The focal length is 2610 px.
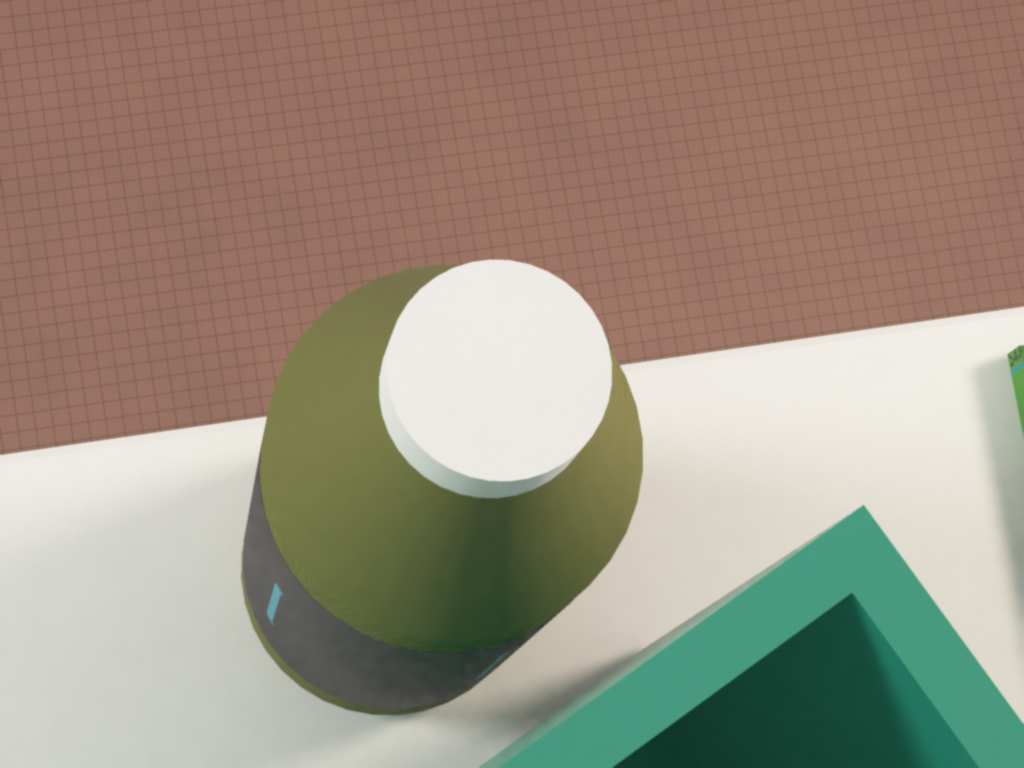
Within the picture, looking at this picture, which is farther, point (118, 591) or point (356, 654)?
point (118, 591)

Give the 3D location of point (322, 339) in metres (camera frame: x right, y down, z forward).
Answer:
(-0.028, -0.007, 0.392)

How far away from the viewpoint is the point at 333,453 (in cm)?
37.6

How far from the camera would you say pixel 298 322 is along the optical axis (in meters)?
1.265

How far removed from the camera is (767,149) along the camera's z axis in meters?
1.315

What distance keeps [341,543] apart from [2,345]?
0.890 meters

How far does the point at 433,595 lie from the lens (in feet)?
1.257

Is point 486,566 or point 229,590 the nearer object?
point 486,566

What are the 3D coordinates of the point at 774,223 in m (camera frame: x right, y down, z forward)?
(0.131, -0.080, 1.307)

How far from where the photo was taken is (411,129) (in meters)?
1.294

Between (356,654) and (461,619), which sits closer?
(461,619)

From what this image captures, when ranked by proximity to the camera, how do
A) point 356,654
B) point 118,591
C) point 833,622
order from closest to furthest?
point 833,622, point 356,654, point 118,591

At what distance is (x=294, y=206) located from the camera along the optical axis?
4.191 feet

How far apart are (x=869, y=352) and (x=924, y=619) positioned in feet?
0.628

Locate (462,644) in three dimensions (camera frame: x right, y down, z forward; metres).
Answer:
(-0.008, 0.040, 0.400)

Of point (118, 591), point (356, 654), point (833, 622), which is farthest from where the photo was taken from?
point (118, 591)

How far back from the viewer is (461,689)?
489mm

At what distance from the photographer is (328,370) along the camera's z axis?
383mm

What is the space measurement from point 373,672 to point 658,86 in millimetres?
896

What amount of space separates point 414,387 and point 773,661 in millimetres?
99

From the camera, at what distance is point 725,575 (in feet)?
1.740

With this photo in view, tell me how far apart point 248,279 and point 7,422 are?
13.4 centimetres

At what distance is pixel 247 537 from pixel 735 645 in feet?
0.470
